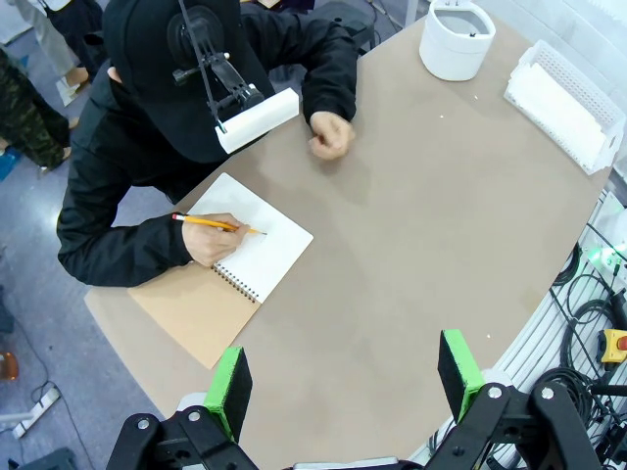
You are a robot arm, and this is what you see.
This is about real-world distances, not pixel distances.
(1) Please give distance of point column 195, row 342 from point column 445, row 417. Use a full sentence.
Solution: Taking depth into account, point column 195, row 342 and point column 445, row 417 are 0.430 metres apart.
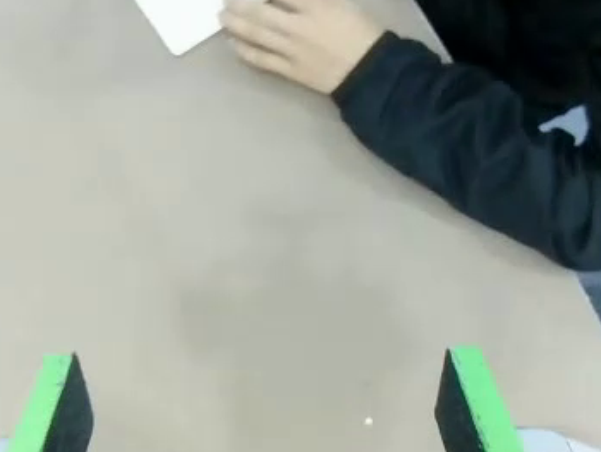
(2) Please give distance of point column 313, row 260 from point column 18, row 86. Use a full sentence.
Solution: Taking depth into account, point column 313, row 260 and point column 18, row 86 are 0.305 metres apart.
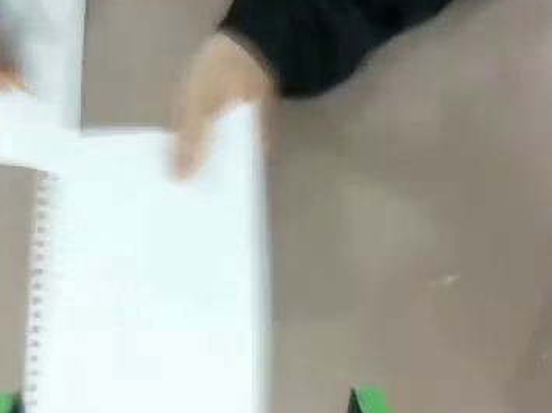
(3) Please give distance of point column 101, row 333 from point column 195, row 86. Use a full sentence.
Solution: Taking depth into account, point column 101, row 333 and point column 195, row 86 are 0.151 metres apart.
